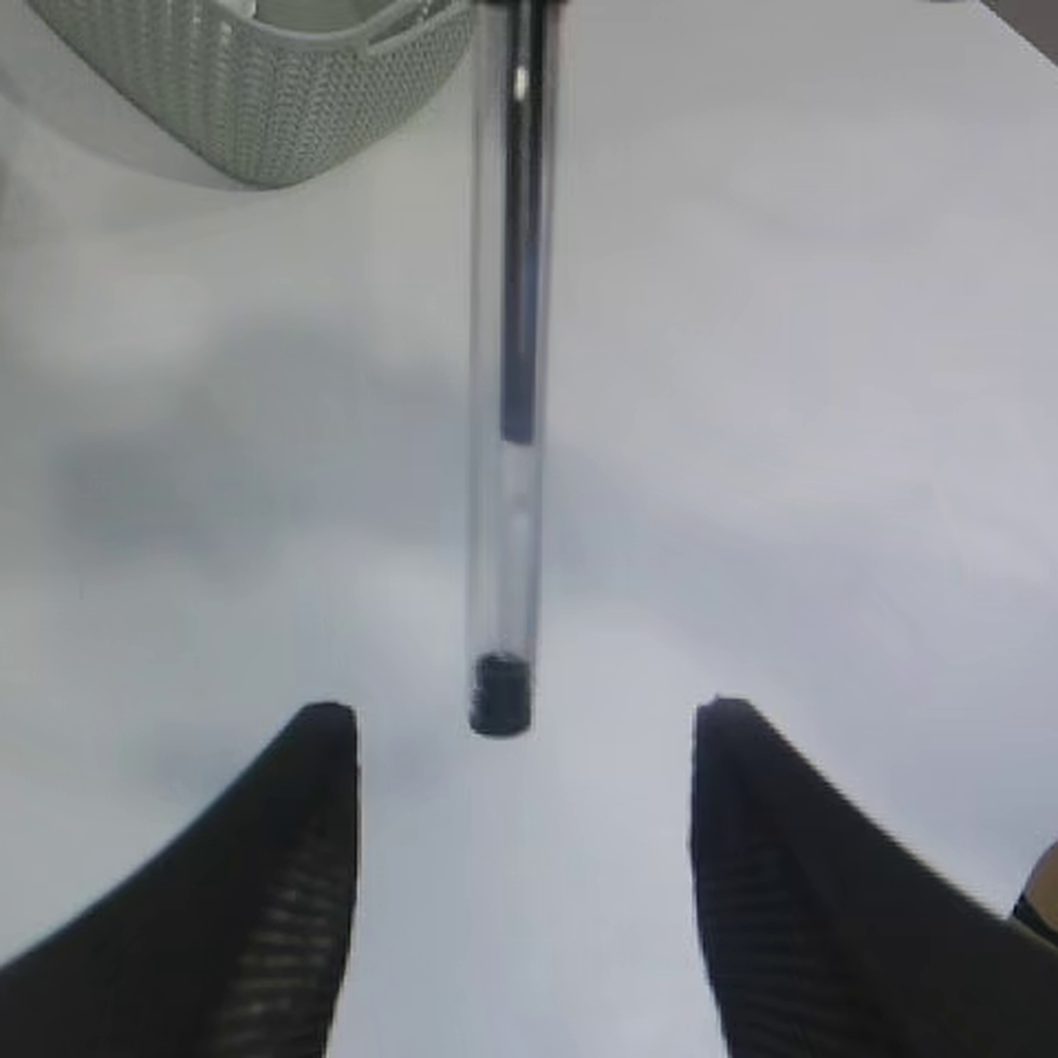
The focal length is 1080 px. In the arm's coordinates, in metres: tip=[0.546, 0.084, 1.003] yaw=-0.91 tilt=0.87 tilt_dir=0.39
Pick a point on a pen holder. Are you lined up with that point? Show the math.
Pen holder: at (278, 89)
Spot straight below the gripper: (274, 936)
Gap right in the image ≈ -0.032 m
Gap up in the image ≈ 0.275 m
Image right, in the arm's axes = (cos(yaw), sin(yaw)) = (cos(-0.91), sin(-0.91)) = (0.614, -0.790)
Image up, in the arm's axes = (-sin(yaw), cos(yaw)) = (0.790, 0.614)
Move = gap right · image right + gap up · image up = -0.032 · (0.614, -0.790) + 0.275 · (0.790, 0.614) = (0.198, 0.194) m
New position = tip + move = (0.546, 0.084) + (0.198, 0.194) = (0.744, 0.278) m
Distance to move = √(0.198² + 0.194²) = 0.277 m
Lined up (within 0.02 m)? 0.277 ≥ 0.02, so no
